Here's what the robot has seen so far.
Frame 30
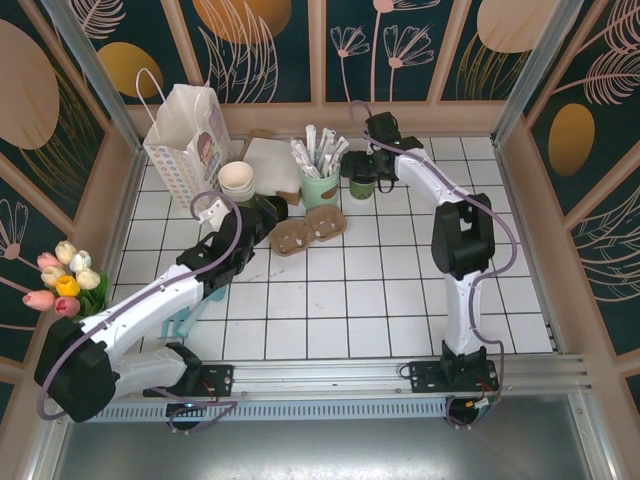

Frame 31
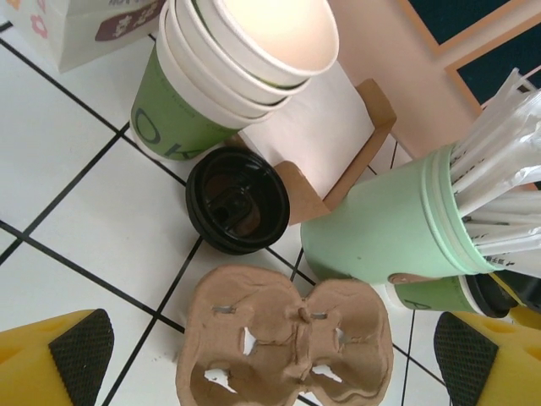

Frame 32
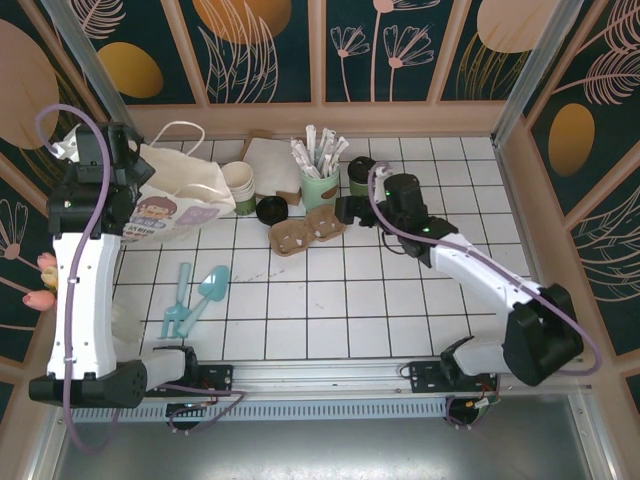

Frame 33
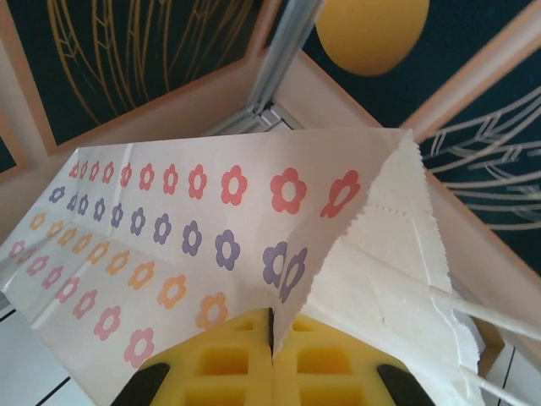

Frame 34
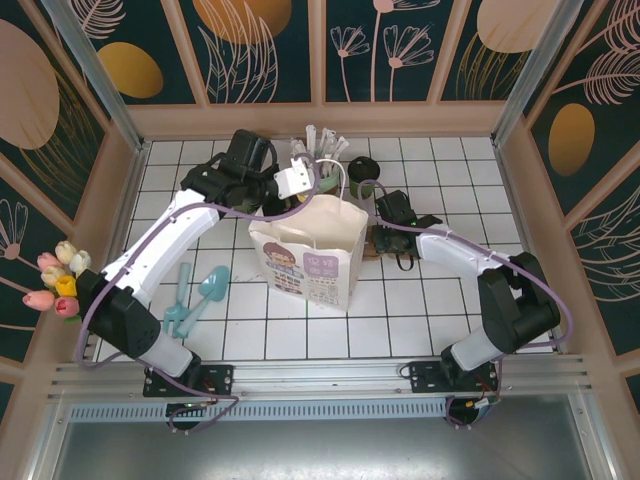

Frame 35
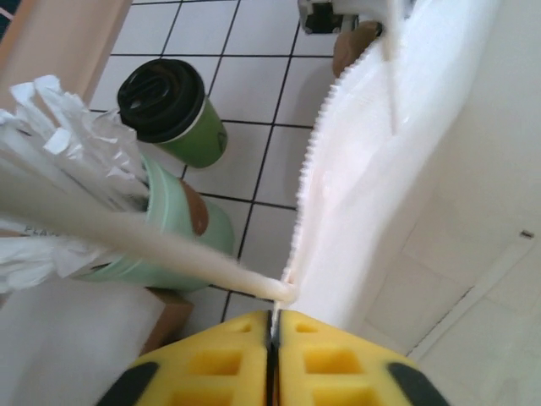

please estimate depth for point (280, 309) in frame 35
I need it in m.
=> 0.088
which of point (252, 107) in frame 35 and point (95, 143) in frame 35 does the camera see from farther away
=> point (252, 107) in frame 35
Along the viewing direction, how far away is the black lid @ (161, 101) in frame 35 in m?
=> 0.302
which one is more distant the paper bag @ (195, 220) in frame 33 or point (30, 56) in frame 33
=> point (30, 56) in frame 33
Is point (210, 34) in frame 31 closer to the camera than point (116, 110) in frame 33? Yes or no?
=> yes
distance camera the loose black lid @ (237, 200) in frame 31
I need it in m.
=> 0.285
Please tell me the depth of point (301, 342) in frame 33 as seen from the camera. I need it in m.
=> 0.073
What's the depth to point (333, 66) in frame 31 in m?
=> 0.413
